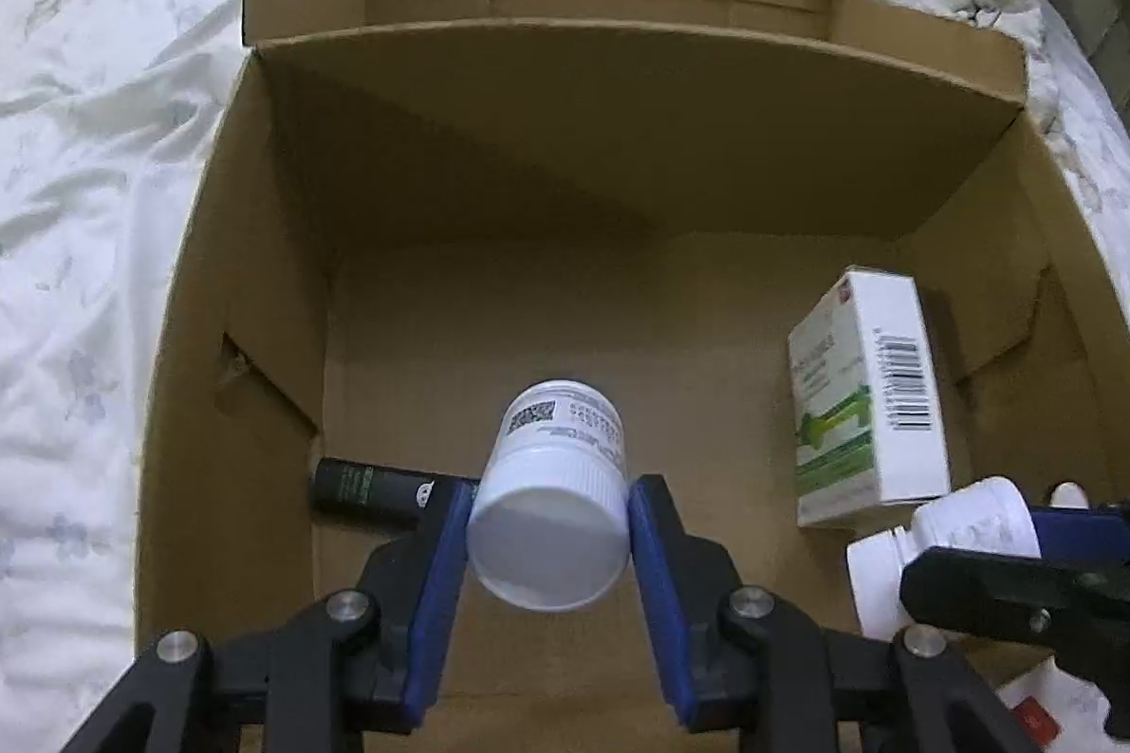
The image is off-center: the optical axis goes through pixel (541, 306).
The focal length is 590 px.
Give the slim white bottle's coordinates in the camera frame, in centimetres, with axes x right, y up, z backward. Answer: (0.2, -2.4, -11.7)
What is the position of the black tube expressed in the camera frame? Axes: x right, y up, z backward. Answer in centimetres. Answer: (-5.7, -4.9, -18.3)
